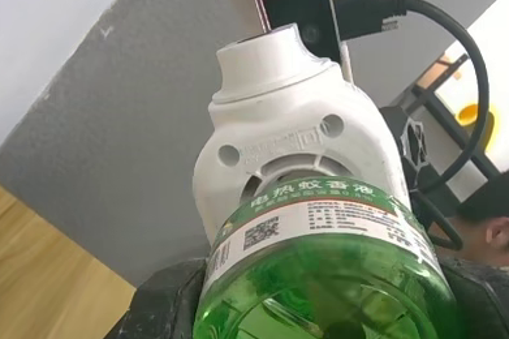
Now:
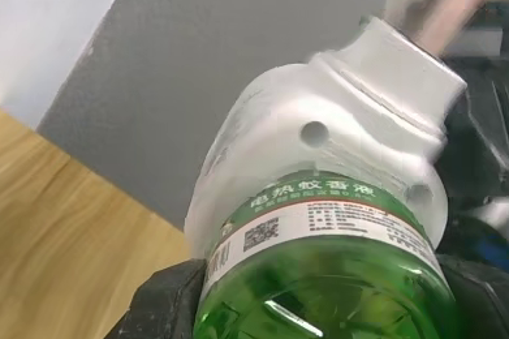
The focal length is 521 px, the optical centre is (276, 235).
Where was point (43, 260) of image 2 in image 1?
out of view
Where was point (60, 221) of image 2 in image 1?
[0, 262]
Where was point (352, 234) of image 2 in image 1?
moved
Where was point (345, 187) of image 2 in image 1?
on the gripper
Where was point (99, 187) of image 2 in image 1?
[43, 229]
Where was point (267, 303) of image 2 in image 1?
moved
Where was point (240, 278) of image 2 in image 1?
moved
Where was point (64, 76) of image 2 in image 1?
[18, 118]
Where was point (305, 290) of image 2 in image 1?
moved
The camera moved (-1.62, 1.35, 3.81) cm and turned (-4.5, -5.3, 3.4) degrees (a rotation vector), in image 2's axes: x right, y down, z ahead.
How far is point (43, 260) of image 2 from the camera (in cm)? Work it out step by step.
Match in image 1: out of view, so can't triangulate
Estimated depth ~ 41.4 cm
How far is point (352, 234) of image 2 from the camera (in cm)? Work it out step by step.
Match in image 1: it moved, so can't triangulate
Estimated depth ~ 7.5 cm
